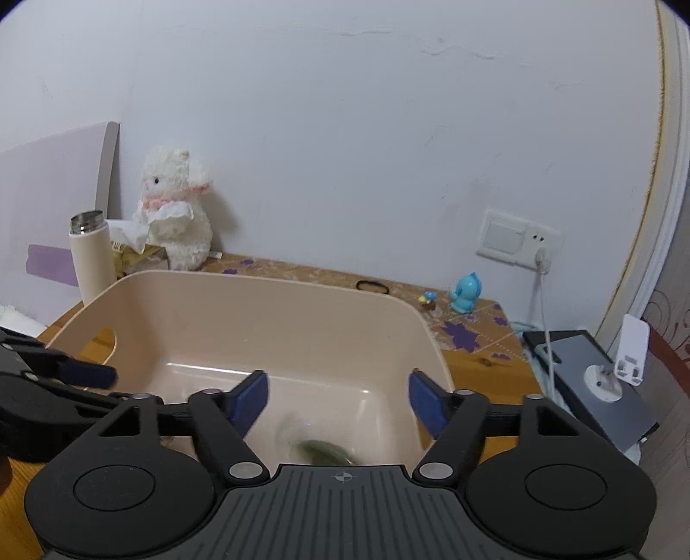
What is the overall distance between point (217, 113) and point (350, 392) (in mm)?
539

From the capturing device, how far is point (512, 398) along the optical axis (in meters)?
0.368

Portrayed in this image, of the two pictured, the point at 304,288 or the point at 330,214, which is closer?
the point at 304,288

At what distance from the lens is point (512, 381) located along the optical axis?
396 mm

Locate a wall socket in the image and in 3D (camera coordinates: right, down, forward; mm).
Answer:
[515,237], at (331, -125, 547)

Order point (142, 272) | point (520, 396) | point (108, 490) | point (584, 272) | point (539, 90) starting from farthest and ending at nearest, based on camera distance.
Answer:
point (584, 272)
point (539, 90)
point (520, 396)
point (142, 272)
point (108, 490)

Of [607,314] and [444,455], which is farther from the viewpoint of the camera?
[607,314]

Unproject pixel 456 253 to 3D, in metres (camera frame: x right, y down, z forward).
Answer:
(0.216, -0.094, 0.584)

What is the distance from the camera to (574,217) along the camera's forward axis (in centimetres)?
50.8

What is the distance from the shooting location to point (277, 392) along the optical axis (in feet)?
1.080

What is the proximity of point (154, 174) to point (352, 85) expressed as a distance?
0.375 m

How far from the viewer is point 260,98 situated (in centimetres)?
48.0

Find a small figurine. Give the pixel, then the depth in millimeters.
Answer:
(428, 300), 538 millimeters

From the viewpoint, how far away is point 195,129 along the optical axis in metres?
0.516

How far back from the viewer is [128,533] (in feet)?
0.109

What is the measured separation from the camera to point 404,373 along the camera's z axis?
293 millimetres

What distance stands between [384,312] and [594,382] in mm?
474

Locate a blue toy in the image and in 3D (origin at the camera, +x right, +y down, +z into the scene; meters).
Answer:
[465, 293], at (0.209, -0.016, 0.528)

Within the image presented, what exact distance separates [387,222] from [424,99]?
237mm

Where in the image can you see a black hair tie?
(373, 285)

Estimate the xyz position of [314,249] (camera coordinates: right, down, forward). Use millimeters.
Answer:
(-56, -103, 616)
